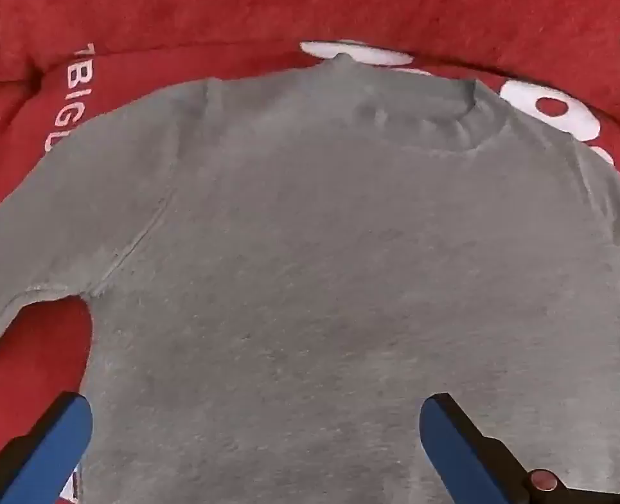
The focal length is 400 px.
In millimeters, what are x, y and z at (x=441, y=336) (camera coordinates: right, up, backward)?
(79, -49, -224)

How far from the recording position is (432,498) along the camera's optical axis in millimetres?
191

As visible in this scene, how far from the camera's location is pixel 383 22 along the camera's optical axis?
269mm

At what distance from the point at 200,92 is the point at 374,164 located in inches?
5.44

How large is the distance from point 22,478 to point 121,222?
195mm

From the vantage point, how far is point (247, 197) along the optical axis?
25.3cm

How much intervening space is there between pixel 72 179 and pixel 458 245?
0.877ft

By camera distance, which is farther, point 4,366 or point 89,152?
point 89,152

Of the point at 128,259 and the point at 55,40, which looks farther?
the point at 55,40

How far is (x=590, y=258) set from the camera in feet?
0.78

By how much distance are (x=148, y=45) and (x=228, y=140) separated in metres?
0.14

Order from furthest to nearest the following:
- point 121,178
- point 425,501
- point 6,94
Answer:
1. point 6,94
2. point 121,178
3. point 425,501

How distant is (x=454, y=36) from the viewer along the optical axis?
27.0 centimetres

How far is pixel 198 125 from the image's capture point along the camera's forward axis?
0.26 metres

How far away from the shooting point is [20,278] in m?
0.21

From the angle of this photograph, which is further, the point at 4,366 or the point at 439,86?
the point at 439,86

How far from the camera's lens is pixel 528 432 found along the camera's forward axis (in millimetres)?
197

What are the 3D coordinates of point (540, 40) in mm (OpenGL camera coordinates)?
(196, 174, -253)

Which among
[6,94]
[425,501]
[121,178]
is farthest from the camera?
[6,94]

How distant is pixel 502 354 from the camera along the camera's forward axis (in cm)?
21.7

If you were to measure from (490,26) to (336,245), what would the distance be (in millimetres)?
216

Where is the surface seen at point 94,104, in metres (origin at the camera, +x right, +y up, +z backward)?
(-0.183, 0.134, -0.293)

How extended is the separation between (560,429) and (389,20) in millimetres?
309
